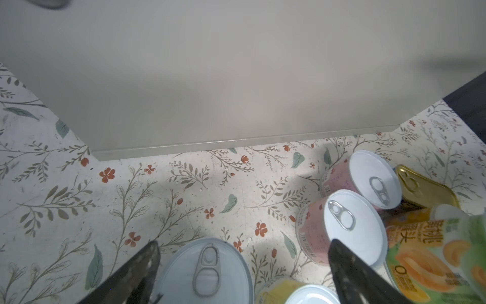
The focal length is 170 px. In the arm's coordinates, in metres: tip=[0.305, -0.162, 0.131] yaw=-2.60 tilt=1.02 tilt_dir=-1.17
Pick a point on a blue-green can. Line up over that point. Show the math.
Blue-green can: at (207, 268)
Going straight down, the gripper lands at: (226, 255)
Gap right in the image ≈ -0.015 m
Gap up in the image ≈ -0.009 m
Image right, in the arm's axes = (cos(yaw), sin(yaw)) = (cos(-2.60), sin(-2.60)) = (-0.857, -0.516)
Image up, in the arm's axes = (-sin(yaw), cos(yaw)) = (0.516, -0.857)
Move = gap right × image right + gap up × image up = -0.015 × (-0.857, -0.516) + (-0.009) × (0.516, -0.857) = (0.008, 0.015) m
Goal = tip + move = (0.305, -0.162) + (0.008, 0.015) = (0.313, -0.147) m
Length of the move = √(0.008² + 0.015²) = 0.017 m
Lined up already (within 0.02 m)? 0.017 < 0.02, so yes
